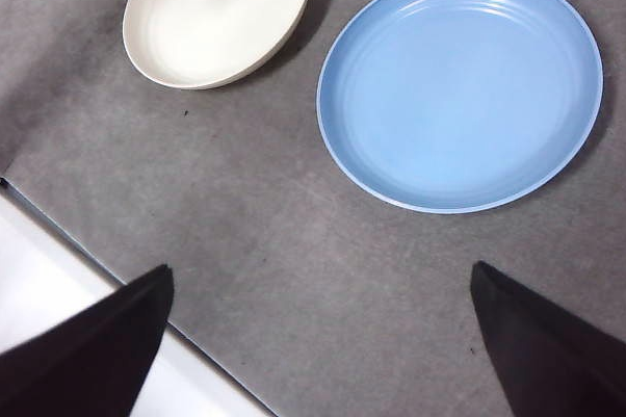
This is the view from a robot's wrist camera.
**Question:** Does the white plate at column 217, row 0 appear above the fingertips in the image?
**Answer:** Yes.

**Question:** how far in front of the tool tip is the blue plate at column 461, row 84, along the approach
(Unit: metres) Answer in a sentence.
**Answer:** Only counting the approach direction, the blue plate at column 461, row 84 is forward of the fingertip plane by 0.26 m.

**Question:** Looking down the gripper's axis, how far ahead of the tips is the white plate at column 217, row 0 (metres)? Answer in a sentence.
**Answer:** Measured along the approach axis, the fingertips are short of the white plate at column 217, row 0 by 0.40 m.

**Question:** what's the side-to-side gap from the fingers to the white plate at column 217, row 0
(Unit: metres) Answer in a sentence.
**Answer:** The TCP must translate sideways to align with the white plate at column 217, row 0, by 0.10 m to the left.

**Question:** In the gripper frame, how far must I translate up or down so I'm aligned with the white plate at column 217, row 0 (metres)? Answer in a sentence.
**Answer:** In the gripper frame, the vertical correction needed to align with the white plate at column 217, row 0 is 0.06 m up.

